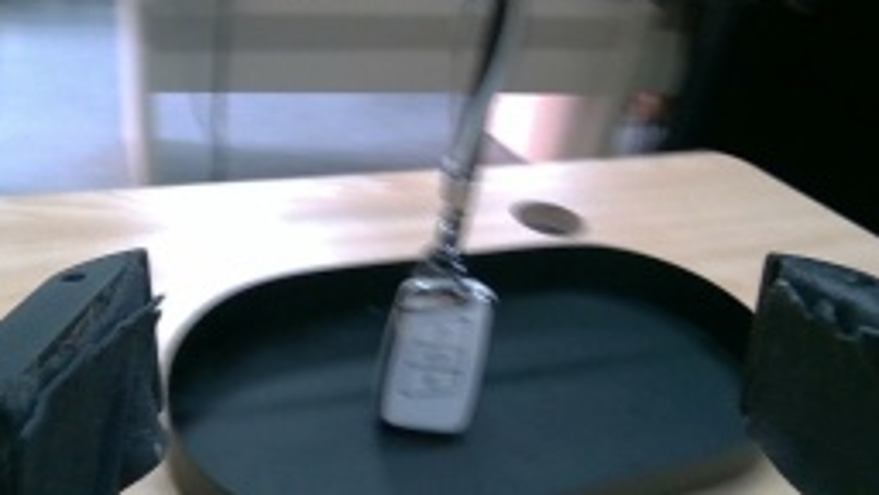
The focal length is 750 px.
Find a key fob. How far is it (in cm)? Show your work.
Pixel: (434, 345)
Endpoints: (421, 427), (448, 279)
Apparent span = √((448 − 421)² + (427 − 279)²) = 150 px
True span ≈ 6.4 cm
Distance = focal length × true span ÷ apparent span = 750 × 6.4 ÷ 150 = 32.0 cm
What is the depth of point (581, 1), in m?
1.747
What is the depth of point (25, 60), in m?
2.563
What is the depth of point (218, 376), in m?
0.327
